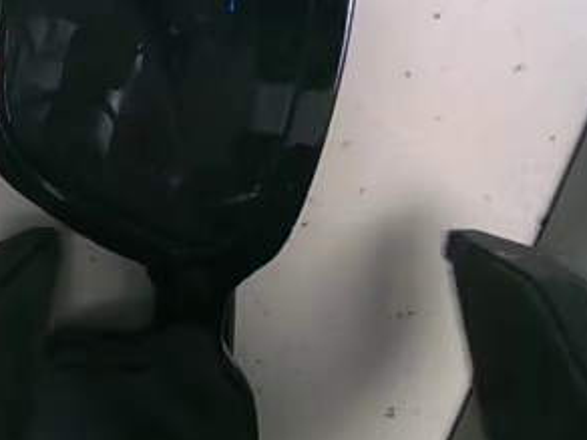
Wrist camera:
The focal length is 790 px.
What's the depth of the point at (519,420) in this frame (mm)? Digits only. 110
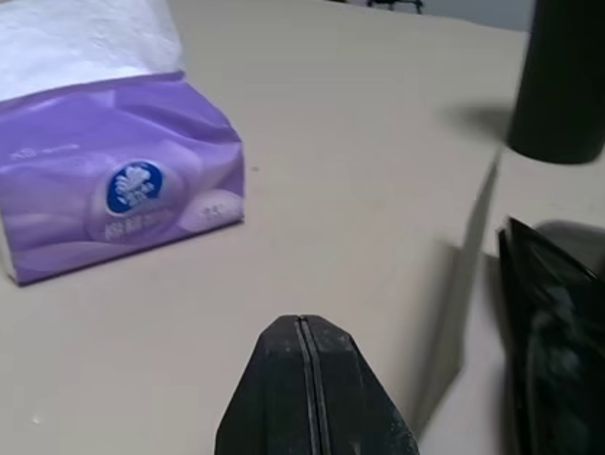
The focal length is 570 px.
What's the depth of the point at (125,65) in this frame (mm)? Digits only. 276
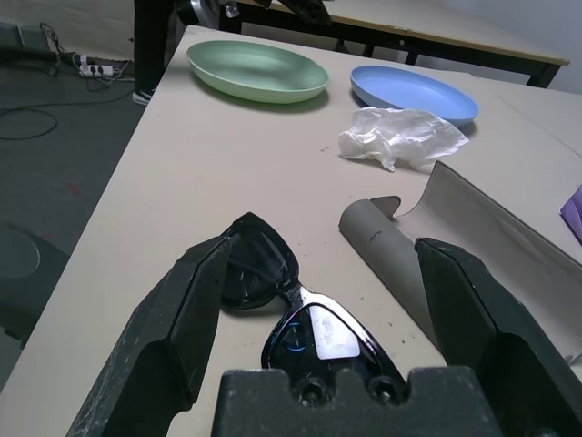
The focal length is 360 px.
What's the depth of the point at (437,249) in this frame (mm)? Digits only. 109
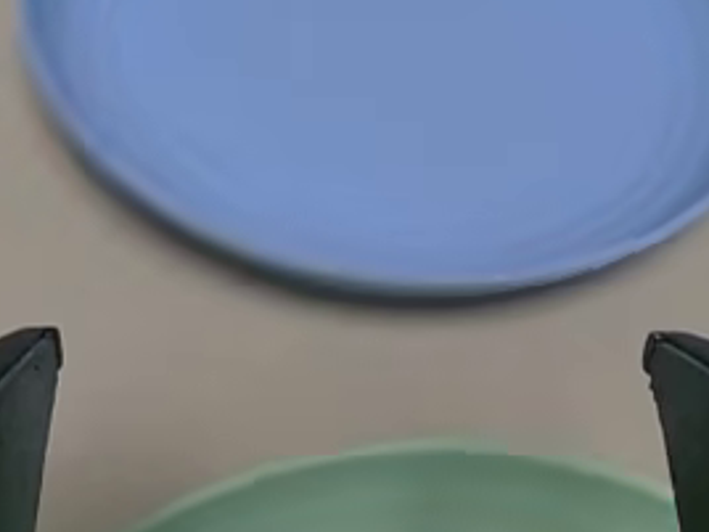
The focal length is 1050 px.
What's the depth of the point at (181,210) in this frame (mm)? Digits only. 231
